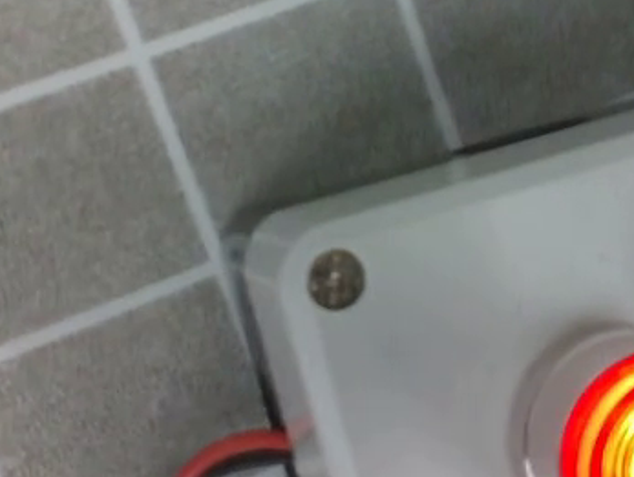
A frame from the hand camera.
- distant one of the box @ [421, 381], the point at [15, 417]: the point at [15, 417]
- distant one of the lit button @ [625, 454], the point at [264, 293]: the point at [264, 293]
- distant one of the point at [594, 379], the point at [10, 205]: the point at [10, 205]
- distant one of the point at [176, 474], the point at [307, 282]: the point at [176, 474]
- depth of the point at [587, 17]: 205 mm
- the point at [176, 474] ↔ the box @ [421, 381] distance: 76 mm
- estimated 3D distance, the lit button @ [625, 454] to the point at [15, 417]: 109 mm
- the point at [307, 282] → the point at [587, 17] length: 102 mm
